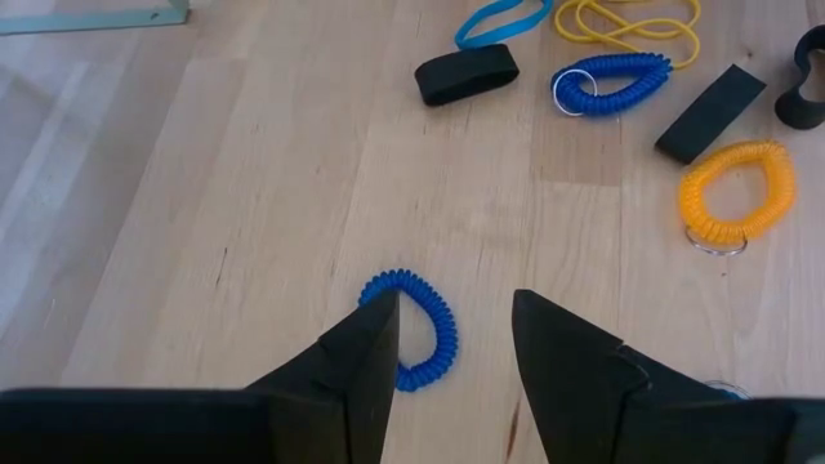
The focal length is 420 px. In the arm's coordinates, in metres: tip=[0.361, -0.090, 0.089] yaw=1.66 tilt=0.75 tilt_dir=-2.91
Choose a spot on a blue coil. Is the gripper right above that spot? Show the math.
Blue coil: at (417, 375)
Where the gripper would land: (464, 352)
Error right in the image ≈ -0.022 m
Error up in the image ≈ -0.010 m
Image right, in the arm's axes = (cos(yaw), sin(yaw)) = (cos(1.66), sin(1.66)) = (-0.089, 0.996)
Image up, in the arm's axes = (-sin(yaw), cos(yaw)) = (-0.996, -0.089)
Move = error right × image right + error up × image up = -0.022 × (-0.089, 0.996) + (-0.010) × (-0.996, -0.089) = (0.012, -0.021) m
Target = tip + move = (0.361, -0.090) + (0.012, -0.021) = (0.373, -0.111) m
Distance to move = √(0.012² + (-0.021)²) = 0.024 m
Lined up (within 0.02 m)? 0.024 ≥ 0.02, so no
